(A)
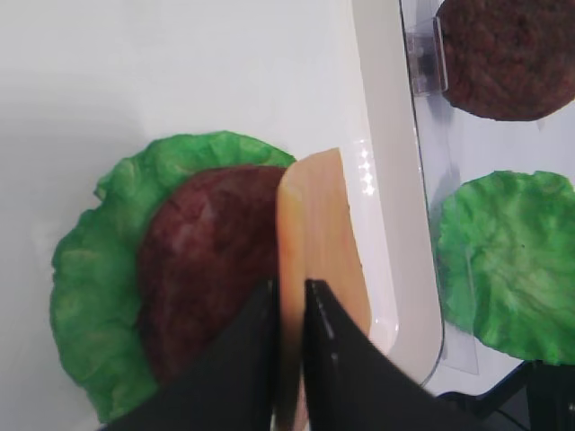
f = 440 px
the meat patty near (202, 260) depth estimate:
140 mm.
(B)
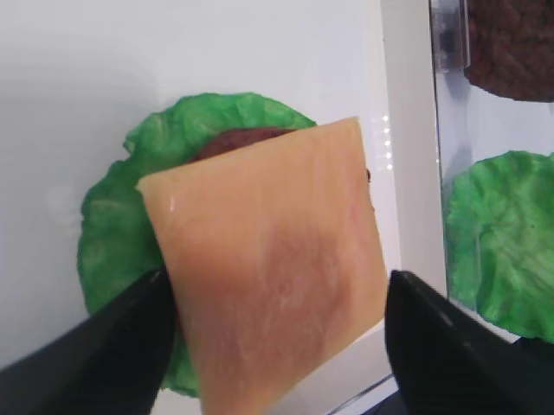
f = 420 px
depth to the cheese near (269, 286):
137 mm.
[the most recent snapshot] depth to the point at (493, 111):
315 mm.
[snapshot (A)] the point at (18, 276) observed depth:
149 mm.
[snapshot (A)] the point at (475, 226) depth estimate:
279 mm.
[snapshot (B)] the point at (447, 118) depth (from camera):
284 mm.
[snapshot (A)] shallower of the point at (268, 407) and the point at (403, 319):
The point at (268, 407).
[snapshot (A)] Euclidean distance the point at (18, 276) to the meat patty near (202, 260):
64 mm.
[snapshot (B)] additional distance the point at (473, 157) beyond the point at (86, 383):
234 mm.
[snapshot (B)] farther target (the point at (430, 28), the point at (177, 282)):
The point at (430, 28).
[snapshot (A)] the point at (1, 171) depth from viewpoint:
146 mm.
